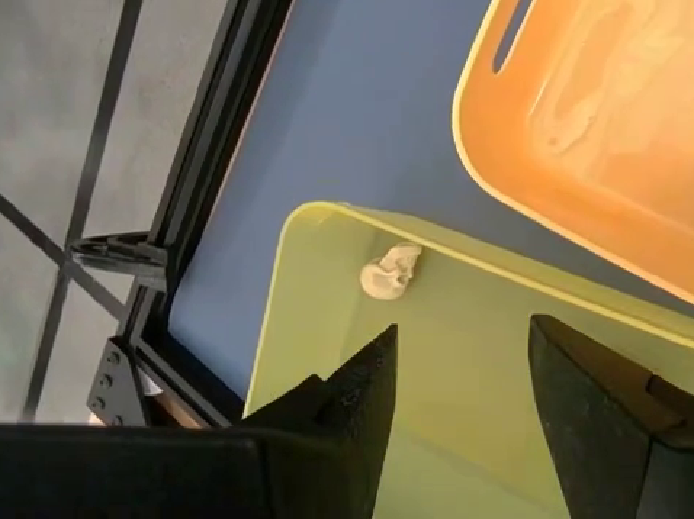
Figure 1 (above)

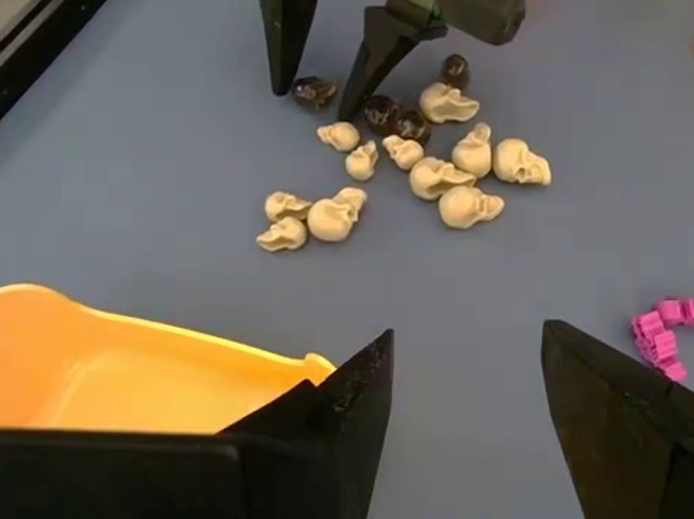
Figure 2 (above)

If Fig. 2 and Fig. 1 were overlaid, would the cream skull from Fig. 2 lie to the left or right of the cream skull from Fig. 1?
right

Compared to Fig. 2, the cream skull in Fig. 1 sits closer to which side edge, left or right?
left

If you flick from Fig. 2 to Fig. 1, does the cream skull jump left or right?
left

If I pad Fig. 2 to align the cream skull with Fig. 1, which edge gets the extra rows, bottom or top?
top

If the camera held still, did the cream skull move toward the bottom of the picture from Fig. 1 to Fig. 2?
no

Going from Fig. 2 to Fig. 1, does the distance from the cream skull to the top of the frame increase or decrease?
increase

